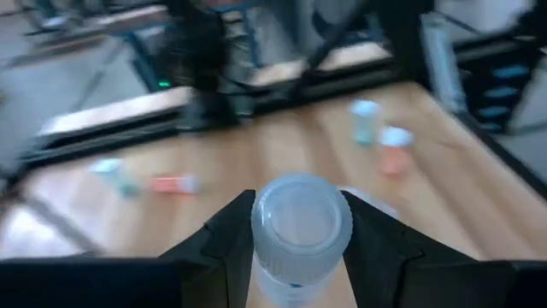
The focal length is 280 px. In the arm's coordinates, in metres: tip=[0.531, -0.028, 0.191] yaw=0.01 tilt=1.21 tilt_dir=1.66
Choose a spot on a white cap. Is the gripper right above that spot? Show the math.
White cap: pixel (397, 137)
Where the gripper would land: (300, 204)
Gap right in the image ~ 0.104 m
Gap up in the image ~ 0.179 m
Image right, in the arm's axes = (cos(yaw), sin(yaw)) = (cos(0.01), sin(0.01)) = (1.000, 0.010)
Image up, in the arm's axes = (-sin(yaw), cos(yaw)) = (-0.010, 1.000)
Move = gap right * image right + gap up * image up = 0.104 * (1.000, 0.010) + 0.179 * (-0.010, 1.000) = (0.102, 0.180) m
Target = tip + move = (0.531, -0.028) + (0.102, 0.180) = (0.633, 0.152) m
Distance to move = sqrt(0.102**2 + 0.180**2) = 0.207 m
Lined up (within 0.02 m)? 0.207 >= 0.02, so no
